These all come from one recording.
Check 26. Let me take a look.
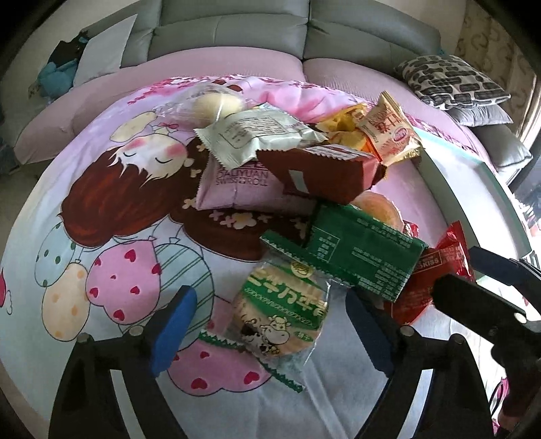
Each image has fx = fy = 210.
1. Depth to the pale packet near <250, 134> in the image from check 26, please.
The camera is separated from the pale packet near <250, 134> in the image from check 26 by 126 mm.
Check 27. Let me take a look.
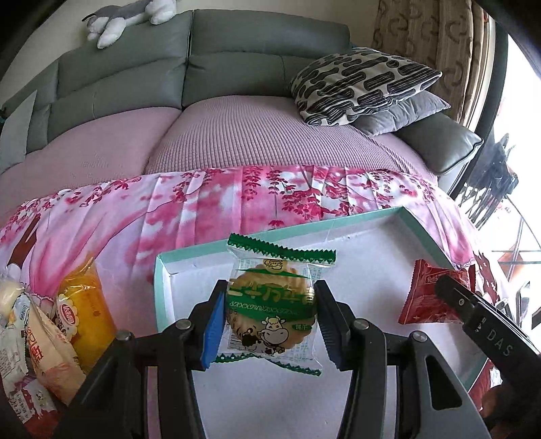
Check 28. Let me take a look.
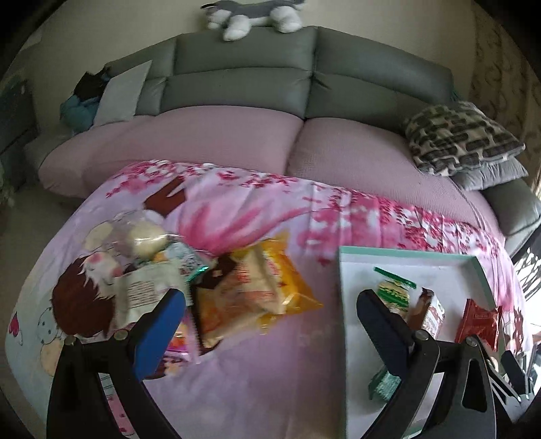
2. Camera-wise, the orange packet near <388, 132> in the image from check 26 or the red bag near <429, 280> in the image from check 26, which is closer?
Comparing the orange packet near <388, 132> in the image from check 26 and the red bag near <429, 280> in the image from check 26, the smaller distance from the camera belongs to the red bag.
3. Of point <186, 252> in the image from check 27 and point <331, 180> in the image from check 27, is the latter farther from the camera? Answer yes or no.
yes
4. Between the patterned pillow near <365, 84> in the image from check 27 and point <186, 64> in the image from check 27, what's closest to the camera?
Comparing the patterned pillow near <365, 84> in the image from check 27 and point <186, 64> in the image from check 27, the smaller distance from the camera belongs to the patterned pillow near <365, 84> in the image from check 27.
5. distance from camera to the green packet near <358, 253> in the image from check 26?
The green packet near <358, 253> in the image from check 26 has a depth from the camera of 113 mm.
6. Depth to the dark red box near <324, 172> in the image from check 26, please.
From where the picture was taken, the dark red box near <324, 172> in the image from check 26 is about 100 mm away.
